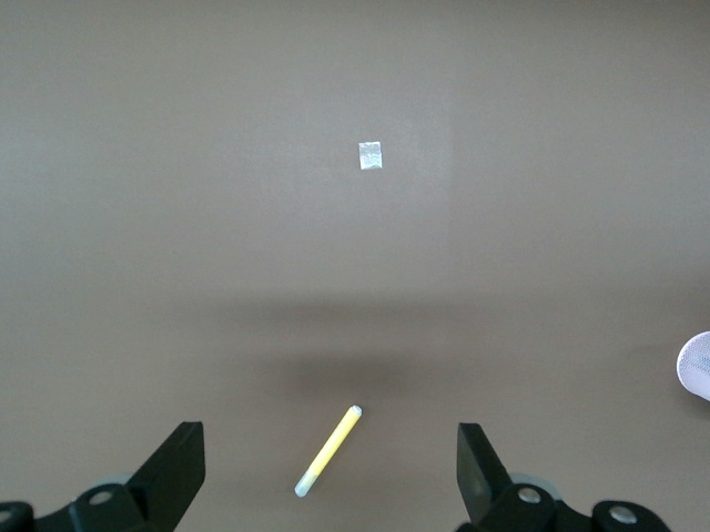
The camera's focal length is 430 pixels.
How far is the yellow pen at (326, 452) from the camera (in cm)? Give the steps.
Actual size ~ 13.5 cm
Edge pixels: (297, 495), (358, 407)
Size in pixels = sqrt((358 - 297)**2 + (495 - 407)**2) = 107 px
Depth = focal length * actual size / size in pixels = 430 * 13.5 / 107 = 54.3 cm
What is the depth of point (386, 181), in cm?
49.0
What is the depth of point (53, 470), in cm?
53.9
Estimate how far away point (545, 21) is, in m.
0.467
